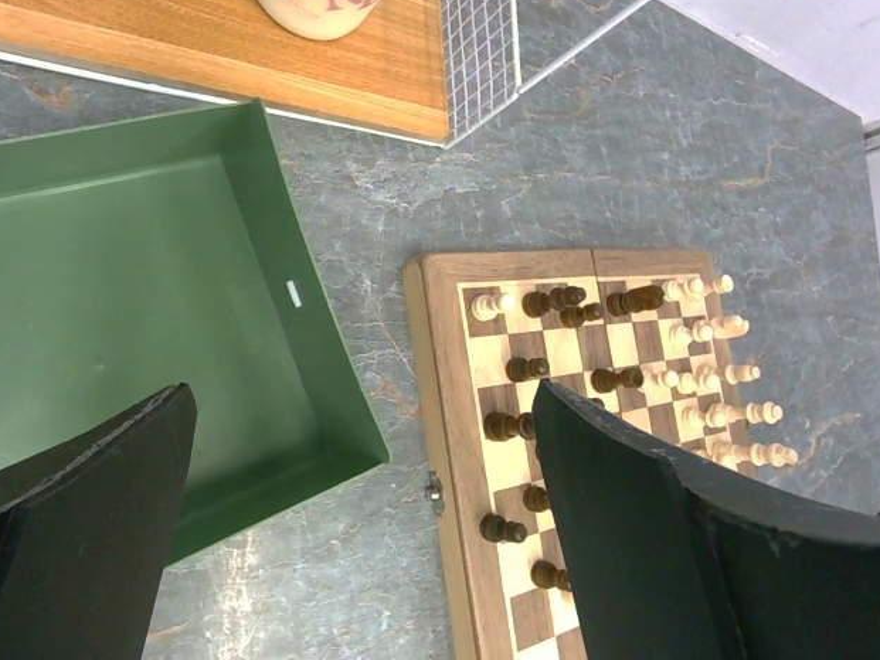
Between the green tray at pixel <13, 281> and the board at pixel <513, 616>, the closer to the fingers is the green tray.
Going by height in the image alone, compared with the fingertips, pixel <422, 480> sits lower.
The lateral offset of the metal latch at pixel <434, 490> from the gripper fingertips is 1.6 inches to the right.
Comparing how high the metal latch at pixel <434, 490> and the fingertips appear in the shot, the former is lower.
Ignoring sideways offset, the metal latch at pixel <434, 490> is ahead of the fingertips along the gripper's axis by 2.9 inches.
